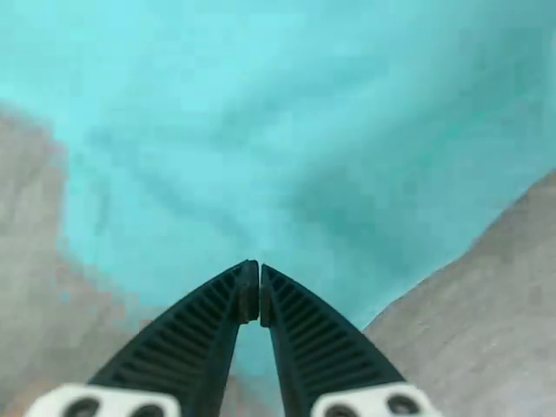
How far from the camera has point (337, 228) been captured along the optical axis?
0.515 ft

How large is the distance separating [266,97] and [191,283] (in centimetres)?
8.1

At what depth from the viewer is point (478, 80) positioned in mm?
138

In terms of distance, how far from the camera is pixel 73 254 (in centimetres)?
15.6

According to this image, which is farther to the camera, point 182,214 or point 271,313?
point 182,214

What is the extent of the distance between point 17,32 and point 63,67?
1.7 centimetres

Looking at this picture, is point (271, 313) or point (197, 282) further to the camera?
point (197, 282)

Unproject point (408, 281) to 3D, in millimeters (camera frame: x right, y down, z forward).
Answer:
(52, 31, 167)

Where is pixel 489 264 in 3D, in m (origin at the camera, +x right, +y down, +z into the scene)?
(0.086, 0.023, 0.166)

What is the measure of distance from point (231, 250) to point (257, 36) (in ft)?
0.264

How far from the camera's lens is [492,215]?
0.517ft

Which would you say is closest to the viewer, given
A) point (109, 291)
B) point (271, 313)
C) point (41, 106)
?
point (271, 313)

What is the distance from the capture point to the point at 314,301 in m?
0.111

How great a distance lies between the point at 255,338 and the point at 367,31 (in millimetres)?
130

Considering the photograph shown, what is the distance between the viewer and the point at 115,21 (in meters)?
0.128

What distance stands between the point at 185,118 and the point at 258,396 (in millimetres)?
130

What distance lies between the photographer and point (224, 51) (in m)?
0.132

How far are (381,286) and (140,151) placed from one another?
111 mm

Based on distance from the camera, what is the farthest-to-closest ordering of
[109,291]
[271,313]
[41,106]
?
1. [109,291]
2. [41,106]
3. [271,313]

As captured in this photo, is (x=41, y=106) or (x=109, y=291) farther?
(x=109, y=291)

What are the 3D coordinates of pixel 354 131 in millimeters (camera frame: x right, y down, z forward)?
(25, -28, 143)

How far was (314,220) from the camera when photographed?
0.156m

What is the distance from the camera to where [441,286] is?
0.168 metres
